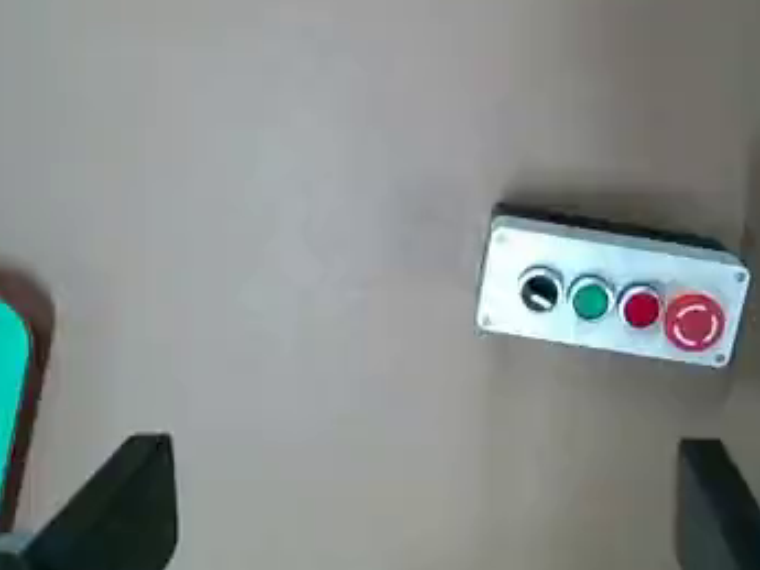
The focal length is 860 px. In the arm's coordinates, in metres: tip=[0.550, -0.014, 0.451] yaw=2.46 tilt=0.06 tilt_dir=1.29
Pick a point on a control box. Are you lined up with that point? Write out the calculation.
Control box: pixel (613, 296)
Spot straight below the gripper: (462, 133)
Gap right in the picture ≈ 0.098 m
Gap up in the picture ≈ -0.099 m
Picture right, in the arm's axes = (cos(yaw), sin(yaw)) = (cos(2.46), sin(2.46)) = (-0.777, 0.630)
Picture up, in the arm's axes = (-sin(yaw), cos(yaw)) = (-0.630, -0.777)
Move = gap right × picture right + gap up × picture up = 0.098 × (-0.777, 0.630) + (-0.099) × (-0.630, -0.777) = (-0.014, 0.139) m
Target = tip + move = (0.550, -0.014) + (-0.014, 0.139) = (0.536, 0.125) m
Distance to move = √((-0.014)² + 0.139²) = 0.140 m
Lined up (within 0.02 m)? 0.140 ≥ 0.02, so no
